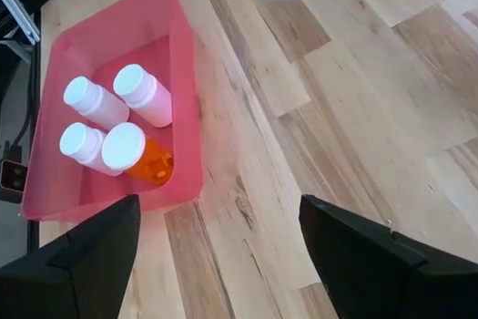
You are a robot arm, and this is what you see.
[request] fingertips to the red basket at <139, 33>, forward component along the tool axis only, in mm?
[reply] 331 mm
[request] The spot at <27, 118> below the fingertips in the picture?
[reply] no
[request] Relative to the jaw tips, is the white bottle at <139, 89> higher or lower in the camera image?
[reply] higher
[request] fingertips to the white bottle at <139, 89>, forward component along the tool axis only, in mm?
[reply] 194 mm
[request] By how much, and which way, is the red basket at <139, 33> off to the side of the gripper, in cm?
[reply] 8.7 cm to the left
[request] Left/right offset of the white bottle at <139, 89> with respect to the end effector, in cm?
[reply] 6.6 cm to the left
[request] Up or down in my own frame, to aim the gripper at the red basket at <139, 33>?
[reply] up
